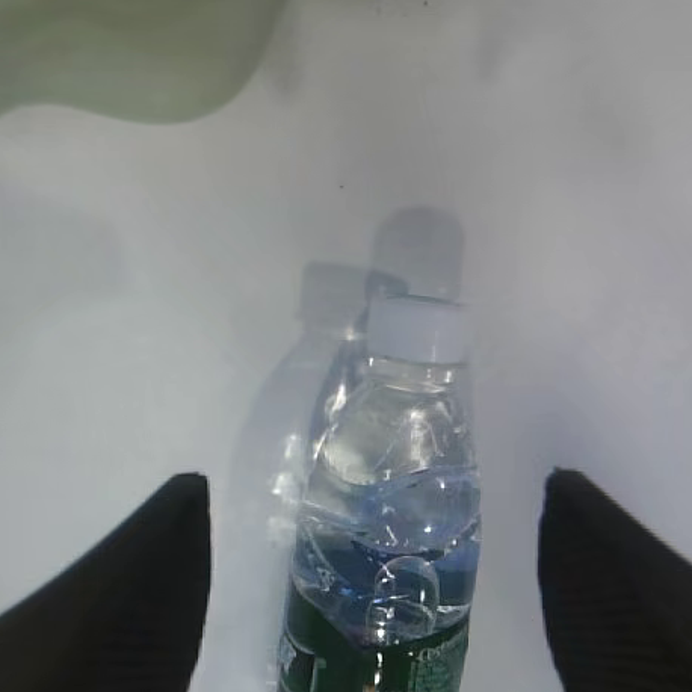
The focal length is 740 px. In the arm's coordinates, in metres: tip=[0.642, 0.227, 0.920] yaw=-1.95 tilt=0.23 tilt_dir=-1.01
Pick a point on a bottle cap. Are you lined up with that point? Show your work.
Bottle cap: at (411, 328)
Going straight down, the gripper lands at: (316, 347)
Error right in the picture ≈ 0.026 m
Error up in the picture ≈ 0.014 m
Picture right, in the arm's axes = (cos(yaw), sin(yaw)) = (cos(-1.95), sin(-1.95)) = (-0.370, -0.929)
Picture up, in the arm's axes = (-sin(yaw), cos(yaw)) = (0.929, -0.370)
Move = error right × picture right + error up × picture up = 0.026 × (-0.370, -0.929) + 0.014 × (0.929, -0.370) = (0.003, -0.029) m
Goal = tip + move = (0.642, 0.227) + (0.003, -0.029) = (0.645, 0.198) m
Length of the move = √(0.003² + (-0.029)²) = 0.029 m
Lined up (within 0.02 m)? 0.029 ≥ 0.02, so no
